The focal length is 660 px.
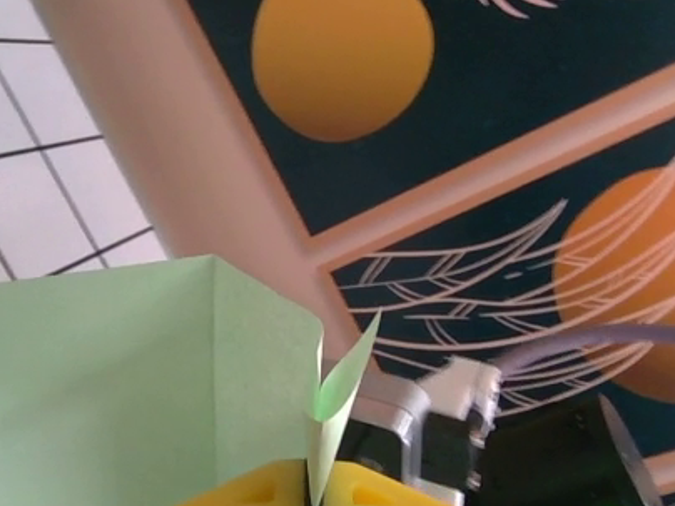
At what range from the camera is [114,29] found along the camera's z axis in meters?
0.692

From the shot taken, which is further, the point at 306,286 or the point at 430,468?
the point at 306,286

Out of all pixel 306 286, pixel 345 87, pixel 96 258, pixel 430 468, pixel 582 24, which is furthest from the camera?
pixel 306 286

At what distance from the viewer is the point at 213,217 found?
718mm

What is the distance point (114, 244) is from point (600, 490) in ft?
1.486

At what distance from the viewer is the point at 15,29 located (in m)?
0.577

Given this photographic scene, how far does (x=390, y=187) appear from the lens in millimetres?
674

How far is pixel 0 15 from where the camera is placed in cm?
56.5

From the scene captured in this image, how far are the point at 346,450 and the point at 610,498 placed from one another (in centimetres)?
11.7

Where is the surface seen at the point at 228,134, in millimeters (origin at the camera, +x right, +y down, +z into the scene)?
(-116, -125, 694)

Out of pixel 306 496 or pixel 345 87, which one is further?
pixel 345 87

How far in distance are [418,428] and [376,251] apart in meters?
0.497

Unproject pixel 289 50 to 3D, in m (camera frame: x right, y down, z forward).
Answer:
(-0.048, -0.203, 0.661)

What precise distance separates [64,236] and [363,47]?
0.332 metres

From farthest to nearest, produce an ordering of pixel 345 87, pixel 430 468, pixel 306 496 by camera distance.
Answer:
1. pixel 345 87
2. pixel 430 468
3. pixel 306 496

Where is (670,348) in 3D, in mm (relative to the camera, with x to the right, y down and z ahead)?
(321, 92, 650)

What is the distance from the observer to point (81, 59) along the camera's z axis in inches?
27.15

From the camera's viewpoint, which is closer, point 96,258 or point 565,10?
point 96,258

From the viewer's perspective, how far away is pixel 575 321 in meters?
0.666

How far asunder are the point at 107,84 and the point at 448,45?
35.8 cm

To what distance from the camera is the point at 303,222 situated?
0.701m

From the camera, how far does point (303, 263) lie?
0.712m

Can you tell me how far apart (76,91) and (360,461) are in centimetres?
53.2
